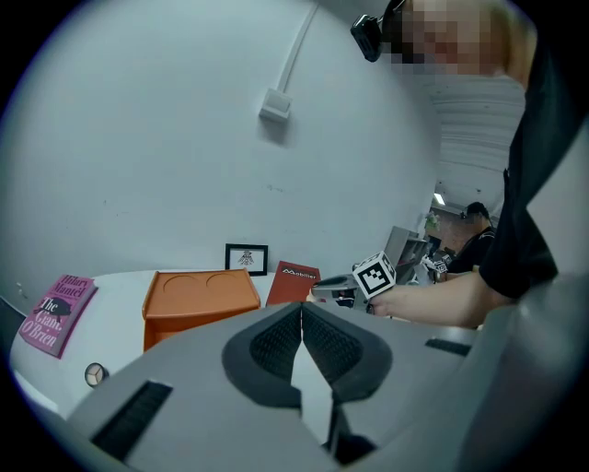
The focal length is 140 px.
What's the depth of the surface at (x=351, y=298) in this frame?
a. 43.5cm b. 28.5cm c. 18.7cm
b.
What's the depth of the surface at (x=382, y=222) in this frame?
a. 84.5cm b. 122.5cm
a.
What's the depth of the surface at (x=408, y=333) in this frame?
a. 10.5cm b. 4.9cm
b.
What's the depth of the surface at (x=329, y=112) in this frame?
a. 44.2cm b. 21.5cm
a.
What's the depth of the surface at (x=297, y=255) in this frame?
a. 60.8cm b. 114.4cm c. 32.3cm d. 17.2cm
a.
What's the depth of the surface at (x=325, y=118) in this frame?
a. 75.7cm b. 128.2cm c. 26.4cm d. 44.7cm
d.
